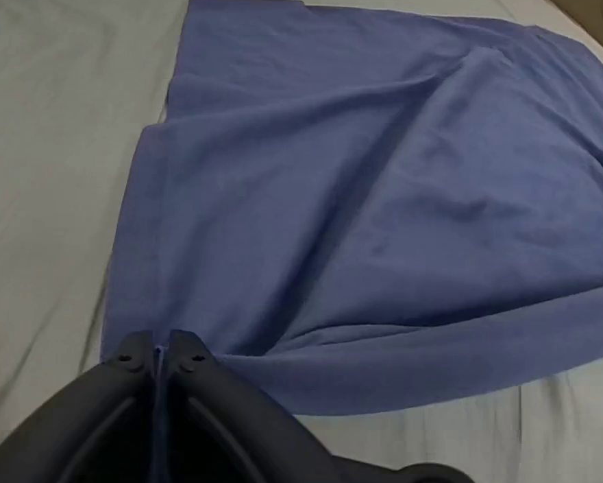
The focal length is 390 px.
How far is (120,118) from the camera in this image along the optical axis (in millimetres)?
257

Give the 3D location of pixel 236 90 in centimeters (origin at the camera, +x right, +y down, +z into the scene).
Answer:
(-4.6, -11.4, 27.9)

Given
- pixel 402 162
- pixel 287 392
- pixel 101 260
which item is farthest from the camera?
pixel 402 162

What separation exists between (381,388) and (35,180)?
237 mm

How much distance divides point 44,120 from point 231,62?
167 mm

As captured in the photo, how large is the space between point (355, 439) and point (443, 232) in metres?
0.125

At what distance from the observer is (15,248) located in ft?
0.600

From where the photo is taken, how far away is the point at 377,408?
171 mm

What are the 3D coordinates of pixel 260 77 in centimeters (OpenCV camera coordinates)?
(-2.8, -13.1, 29.7)

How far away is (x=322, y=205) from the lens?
0.227 metres

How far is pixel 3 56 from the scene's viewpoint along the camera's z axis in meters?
0.278

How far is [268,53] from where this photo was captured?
32.1 centimetres

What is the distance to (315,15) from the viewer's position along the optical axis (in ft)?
1.248

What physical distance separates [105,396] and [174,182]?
0.166 metres

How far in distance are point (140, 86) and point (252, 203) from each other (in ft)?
0.525

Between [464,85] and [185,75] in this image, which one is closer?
[185,75]

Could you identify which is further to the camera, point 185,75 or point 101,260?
point 185,75

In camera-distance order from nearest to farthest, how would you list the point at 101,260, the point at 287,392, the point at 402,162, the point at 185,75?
the point at 287,392
the point at 101,260
the point at 402,162
the point at 185,75

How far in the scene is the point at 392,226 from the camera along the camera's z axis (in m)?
0.221

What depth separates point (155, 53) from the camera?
31.3cm

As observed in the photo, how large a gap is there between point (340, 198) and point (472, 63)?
240 millimetres

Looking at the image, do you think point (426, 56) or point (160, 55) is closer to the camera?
point (160, 55)

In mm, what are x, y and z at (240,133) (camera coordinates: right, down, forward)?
(-38, -71, 248)
